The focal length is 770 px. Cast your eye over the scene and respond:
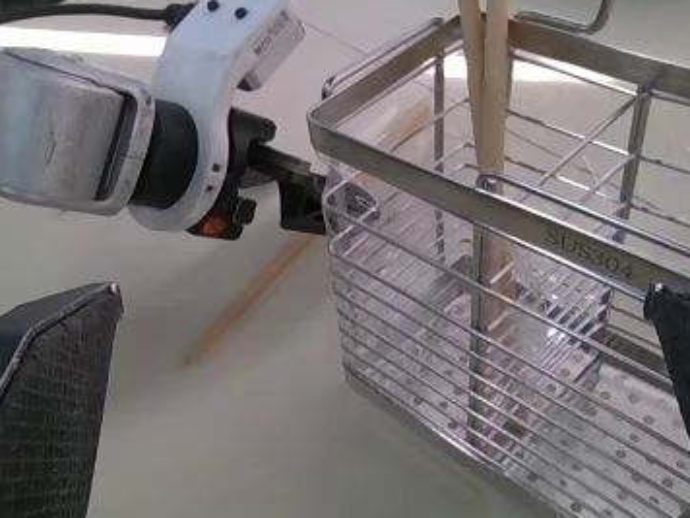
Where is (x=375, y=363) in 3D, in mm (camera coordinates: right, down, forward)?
(12, 44, 328)

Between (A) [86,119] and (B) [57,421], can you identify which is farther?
(A) [86,119]

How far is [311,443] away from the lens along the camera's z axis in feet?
1.035

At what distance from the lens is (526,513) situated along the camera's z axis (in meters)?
0.288

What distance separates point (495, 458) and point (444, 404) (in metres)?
0.029

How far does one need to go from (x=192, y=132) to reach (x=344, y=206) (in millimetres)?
83

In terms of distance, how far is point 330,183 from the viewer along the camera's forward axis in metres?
0.255

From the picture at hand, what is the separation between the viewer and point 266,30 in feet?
1.053

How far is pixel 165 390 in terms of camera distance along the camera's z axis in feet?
1.112

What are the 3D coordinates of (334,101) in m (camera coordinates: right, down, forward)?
(-0.004, -0.049, 0.241)

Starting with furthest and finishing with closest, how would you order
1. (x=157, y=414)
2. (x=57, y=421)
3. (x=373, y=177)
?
(x=157, y=414) > (x=373, y=177) > (x=57, y=421)

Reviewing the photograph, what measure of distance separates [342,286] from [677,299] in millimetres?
195

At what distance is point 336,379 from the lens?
33.9 centimetres

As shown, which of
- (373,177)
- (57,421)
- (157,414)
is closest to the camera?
(57,421)

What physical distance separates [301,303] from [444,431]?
0.336 ft

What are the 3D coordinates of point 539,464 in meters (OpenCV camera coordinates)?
(0.071, 0.076, 0.291)

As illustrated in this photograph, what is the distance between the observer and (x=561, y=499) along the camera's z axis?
0.931 feet

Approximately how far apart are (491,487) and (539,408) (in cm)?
3.5

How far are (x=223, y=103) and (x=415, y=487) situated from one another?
17.0 cm

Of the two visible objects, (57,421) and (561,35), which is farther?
(561,35)

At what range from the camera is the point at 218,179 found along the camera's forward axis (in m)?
0.316

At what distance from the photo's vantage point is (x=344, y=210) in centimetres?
26.5
